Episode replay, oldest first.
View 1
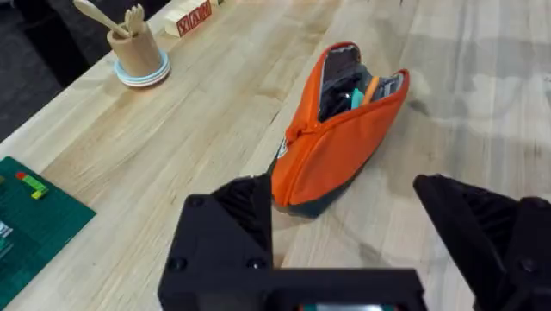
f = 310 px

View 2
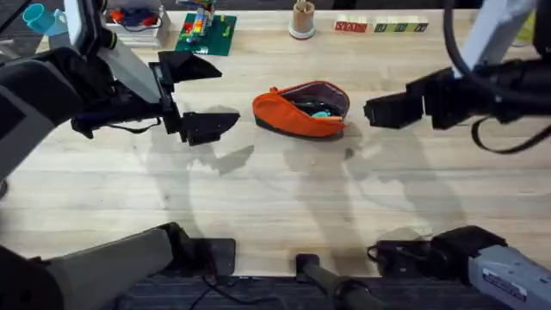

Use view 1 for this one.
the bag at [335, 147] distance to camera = 0.321 m.
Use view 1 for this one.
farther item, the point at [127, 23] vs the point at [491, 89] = The point at [491, 89].
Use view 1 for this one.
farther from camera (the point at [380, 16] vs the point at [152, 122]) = The point at [380, 16].
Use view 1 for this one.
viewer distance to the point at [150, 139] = 0.421 m.
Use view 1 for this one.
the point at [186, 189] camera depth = 0.376 m.
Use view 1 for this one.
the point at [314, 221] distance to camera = 0.352 m.
